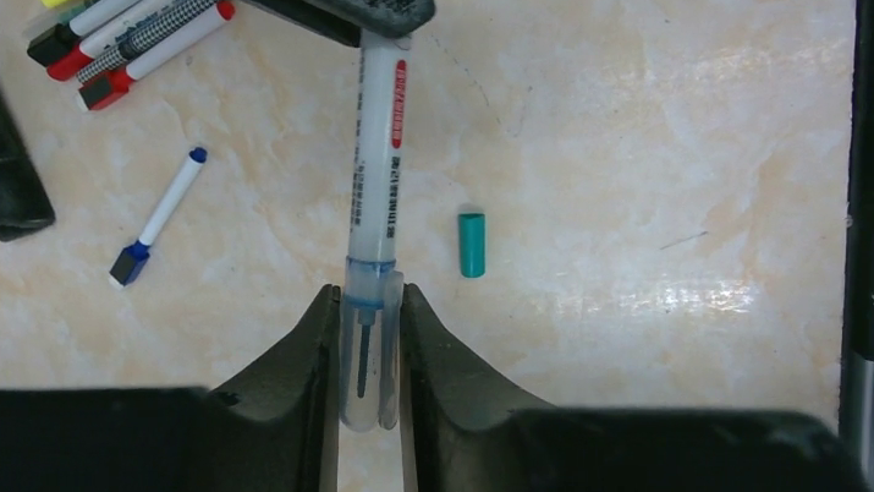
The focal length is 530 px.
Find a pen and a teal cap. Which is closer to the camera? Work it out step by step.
Pen: at (105, 89), depth ~ 29.0 cm
Teal cap: at (468, 219), depth ~ 25.3 cm
Compare the depths: 25.3 < 29.0
Closer to the camera: teal cap
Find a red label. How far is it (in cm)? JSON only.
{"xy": [400, 66], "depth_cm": 11.6}
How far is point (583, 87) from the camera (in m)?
0.23
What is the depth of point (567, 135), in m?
0.24
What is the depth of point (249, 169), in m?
0.29
